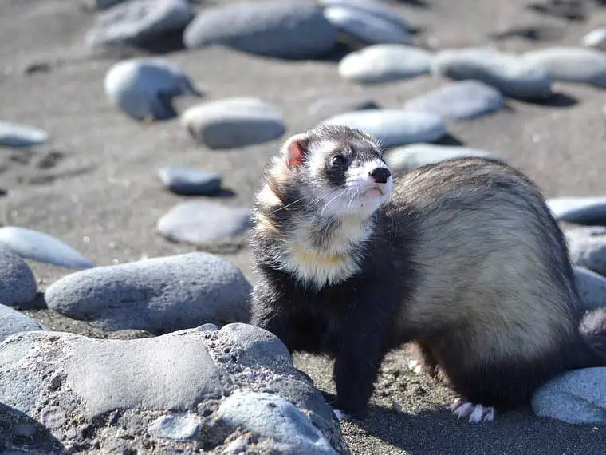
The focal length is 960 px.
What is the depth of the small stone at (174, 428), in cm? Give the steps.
Opposite edges: (149, 427), (200, 427)
Real size ~ 25.9 cm
Apparent size = 200 - 149 = 51 px
Distance = focal length * real size / apparent size = 960 * 25.9 / 51 = 487.5 cm
